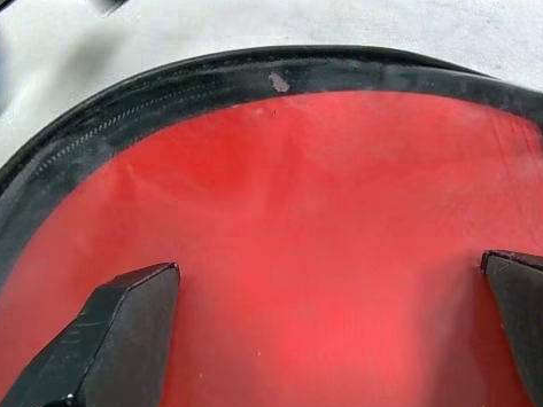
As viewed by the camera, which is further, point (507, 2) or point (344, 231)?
point (507, 2)

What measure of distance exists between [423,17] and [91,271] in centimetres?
14.7

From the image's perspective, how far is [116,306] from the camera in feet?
0.240

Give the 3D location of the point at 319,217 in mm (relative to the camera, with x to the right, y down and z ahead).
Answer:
(12, 3, 112)

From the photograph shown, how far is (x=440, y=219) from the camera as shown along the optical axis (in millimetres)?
109

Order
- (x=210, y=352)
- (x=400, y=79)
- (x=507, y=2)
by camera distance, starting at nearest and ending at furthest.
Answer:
(x=210, y=352), (x=400, y=79), (x=507, y=2)

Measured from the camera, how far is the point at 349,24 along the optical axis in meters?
0.173

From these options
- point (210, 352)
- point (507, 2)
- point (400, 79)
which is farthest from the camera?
point (507, 2)

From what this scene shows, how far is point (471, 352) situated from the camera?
0.307ft

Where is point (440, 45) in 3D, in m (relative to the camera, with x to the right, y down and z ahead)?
(0.061, -0.057, 0.163)

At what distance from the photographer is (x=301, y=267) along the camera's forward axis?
0.349 feet

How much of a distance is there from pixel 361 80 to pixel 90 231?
8.5 cm

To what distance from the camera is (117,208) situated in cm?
11.7

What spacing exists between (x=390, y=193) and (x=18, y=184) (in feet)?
0.313

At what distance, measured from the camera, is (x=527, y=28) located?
6.48 inches

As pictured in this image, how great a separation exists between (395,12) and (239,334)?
13.8 centimetres

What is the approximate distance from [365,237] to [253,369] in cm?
4.0

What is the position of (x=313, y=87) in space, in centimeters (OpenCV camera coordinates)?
(1.2, -3.4, 13.3)

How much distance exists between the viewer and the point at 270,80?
135mm

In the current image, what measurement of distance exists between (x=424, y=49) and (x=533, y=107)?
0.175ft

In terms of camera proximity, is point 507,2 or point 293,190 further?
point 507,2

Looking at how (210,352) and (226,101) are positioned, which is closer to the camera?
(210,352)

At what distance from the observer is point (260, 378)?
0.095 meters
